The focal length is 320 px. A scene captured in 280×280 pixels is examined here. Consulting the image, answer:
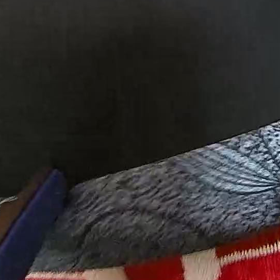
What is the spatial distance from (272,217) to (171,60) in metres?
0.08

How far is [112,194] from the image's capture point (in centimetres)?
12.8

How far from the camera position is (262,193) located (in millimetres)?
117

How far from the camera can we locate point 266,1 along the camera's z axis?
0.399 ft

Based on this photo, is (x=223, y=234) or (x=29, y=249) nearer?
(x=29, y=249)

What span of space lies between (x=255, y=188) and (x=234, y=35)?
0.207ft

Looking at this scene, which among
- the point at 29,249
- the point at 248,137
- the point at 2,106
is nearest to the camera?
the point at 29,249

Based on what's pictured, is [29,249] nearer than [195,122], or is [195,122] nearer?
[29,249]

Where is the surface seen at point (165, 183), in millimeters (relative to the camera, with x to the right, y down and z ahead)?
(10, 17, 124)

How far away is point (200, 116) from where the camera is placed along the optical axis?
12.2cm

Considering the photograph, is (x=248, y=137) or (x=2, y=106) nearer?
(x=248, y=137)

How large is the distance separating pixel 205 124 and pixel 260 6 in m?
0.06

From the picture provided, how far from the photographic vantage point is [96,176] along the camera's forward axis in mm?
129

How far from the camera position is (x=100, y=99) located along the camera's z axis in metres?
0.13

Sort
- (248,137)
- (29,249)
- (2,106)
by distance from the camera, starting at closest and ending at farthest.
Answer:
(29,249), (248,137), (2,106)

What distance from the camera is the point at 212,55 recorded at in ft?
0.41

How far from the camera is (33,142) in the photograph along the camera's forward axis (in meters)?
0.14

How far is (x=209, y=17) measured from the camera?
0.13 metres

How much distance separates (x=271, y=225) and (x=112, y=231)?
0.06 meters

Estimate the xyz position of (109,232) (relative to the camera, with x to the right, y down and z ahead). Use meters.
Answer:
(-0.013, 0.039, 0.128)

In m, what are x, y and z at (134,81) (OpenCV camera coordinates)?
(-0.002, -0.024, 0.129)

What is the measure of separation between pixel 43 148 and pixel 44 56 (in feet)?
0.14

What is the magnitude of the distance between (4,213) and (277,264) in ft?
0.36
